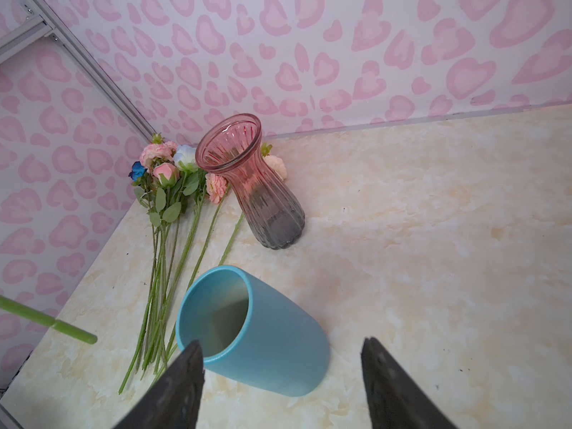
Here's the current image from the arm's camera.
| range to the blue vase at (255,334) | 17.9 cm |
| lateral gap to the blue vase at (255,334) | Left by 1.7 cm |
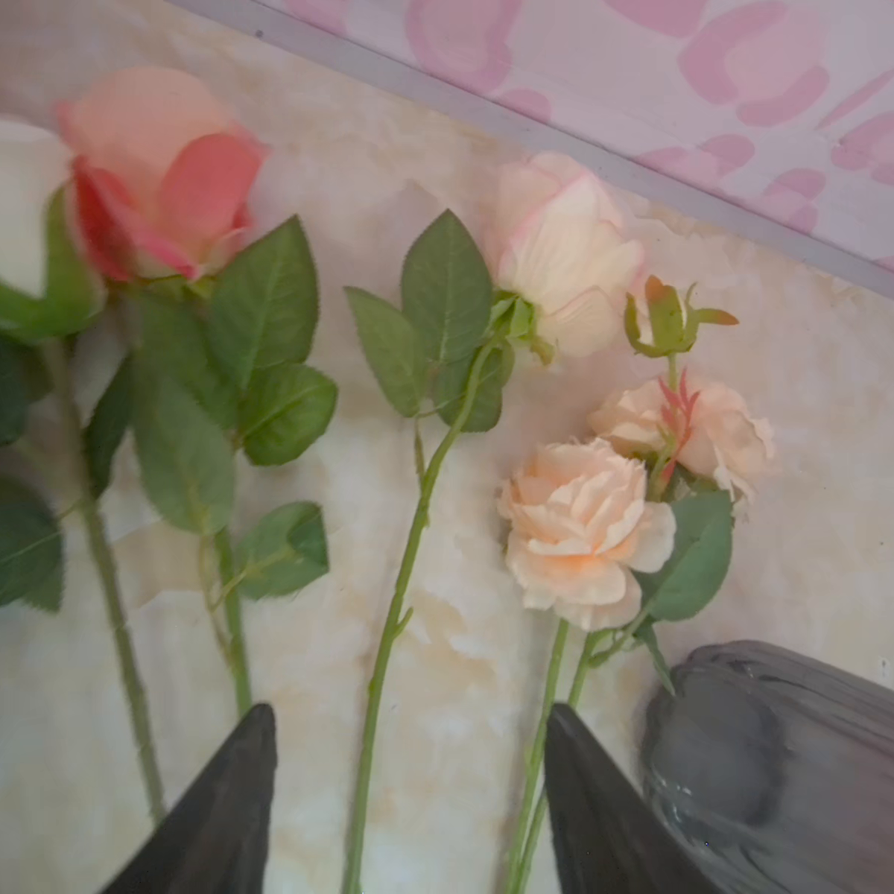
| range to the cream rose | 20.3 cm |
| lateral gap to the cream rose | Right by 6.6 cm |
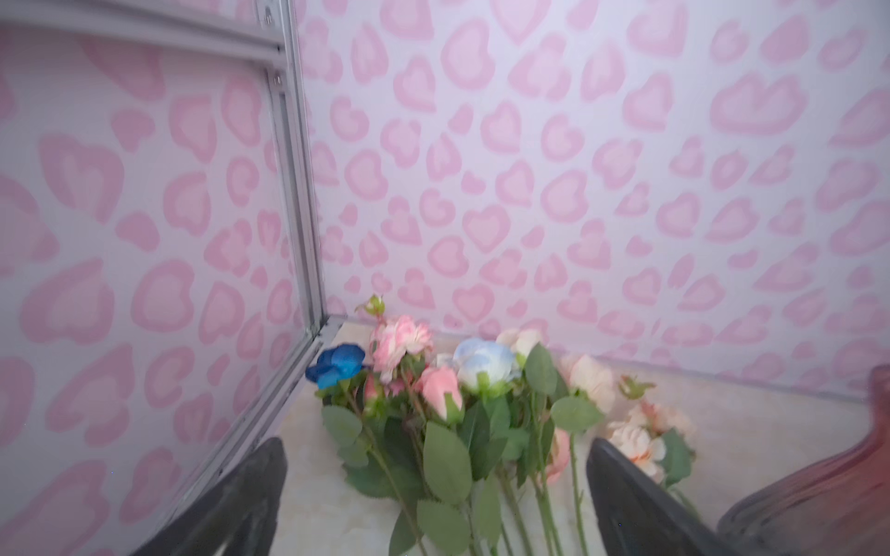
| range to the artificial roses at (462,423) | 34.6 cm |
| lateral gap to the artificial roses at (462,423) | Right by 3.5 cm |
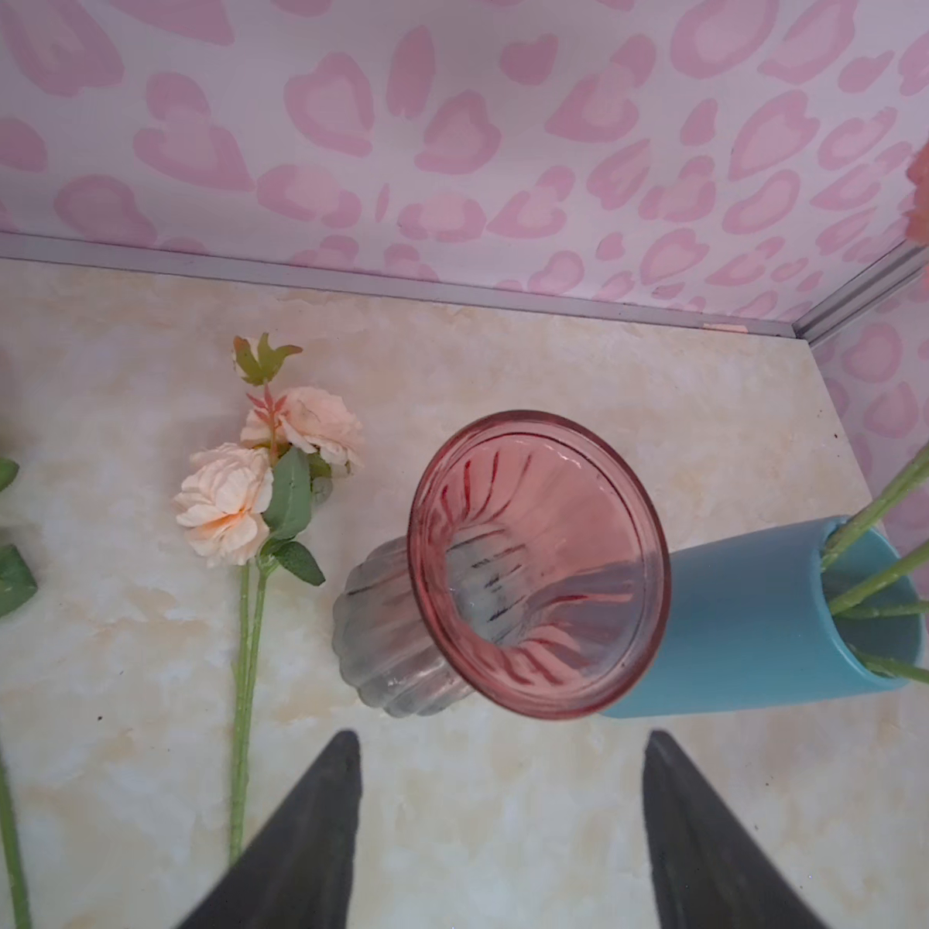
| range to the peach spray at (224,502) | 29.9 cm |
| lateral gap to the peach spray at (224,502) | Left by 15.4 cm |
